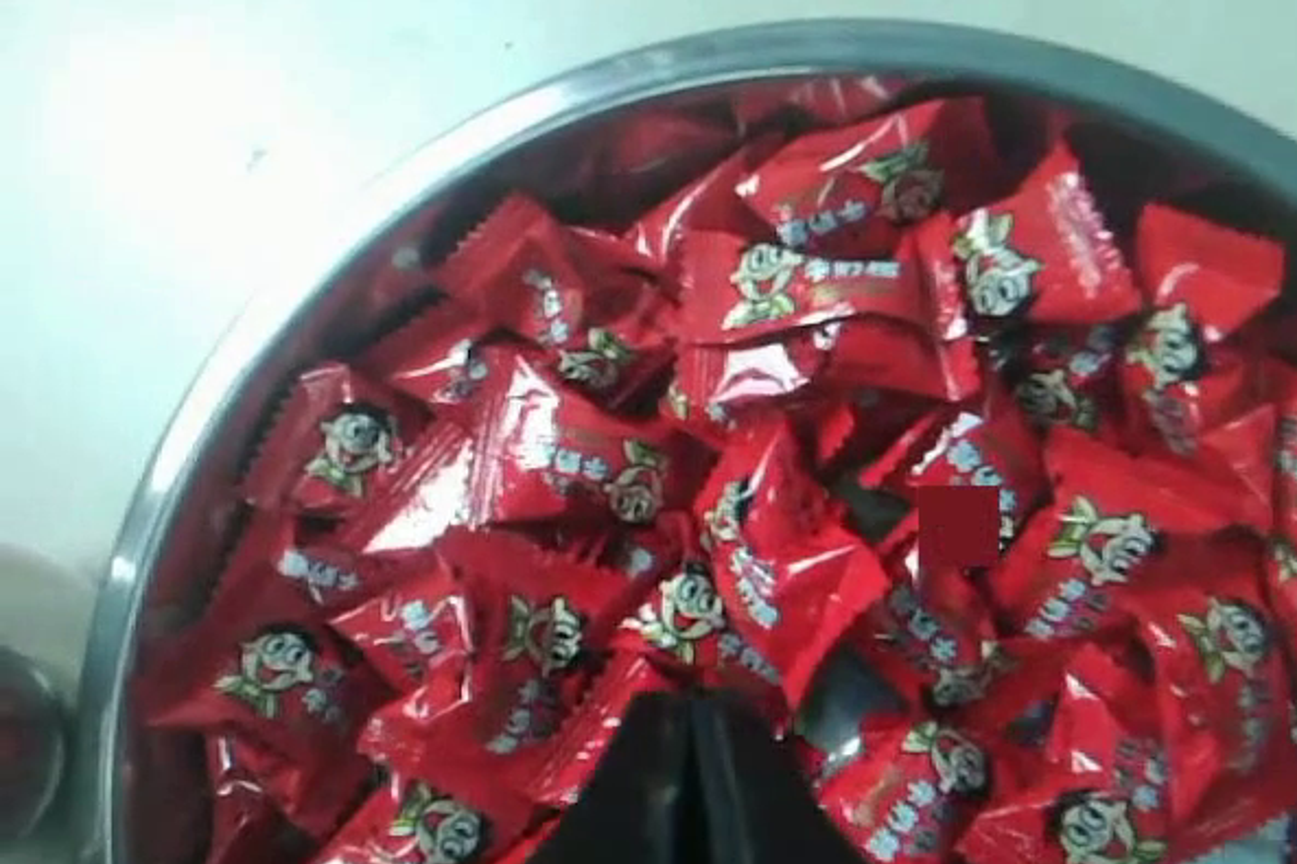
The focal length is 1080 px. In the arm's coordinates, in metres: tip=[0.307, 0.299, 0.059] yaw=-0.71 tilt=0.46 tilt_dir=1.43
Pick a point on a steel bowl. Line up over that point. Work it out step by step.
Steel bowl: pixel (134, 775)
Where the gripper would land: (770, 691)
Error right in the picture ≈ -0.106 m
Error up in the picture ≈ -0.018 m
Picture right, in the arm's axes = (cos(yaw), sin(yaw)) = (cos(-0.71), sin(-0.71)) = (0.758, -0.652)
Picture up, in the arm's axes = (-sin(yaw), cos(yaw)) = (0.652, 0.758)
Move = error right × picture right + error up × picture up = -0.106 × (0.758, -0.652) + (-0.018) × (0.652, 0.758) = (-0.092, 0.055) m
Target = tip + move = (0.307, 0.299) + (-0.092, 0.055) = (0.215, 0.354) m
Length of the move = √((-0.092)² + 0.055²) = 0.107 m
Lined up to begin with (within 0.02 m)? 0.107 ≥ 0.02, so no
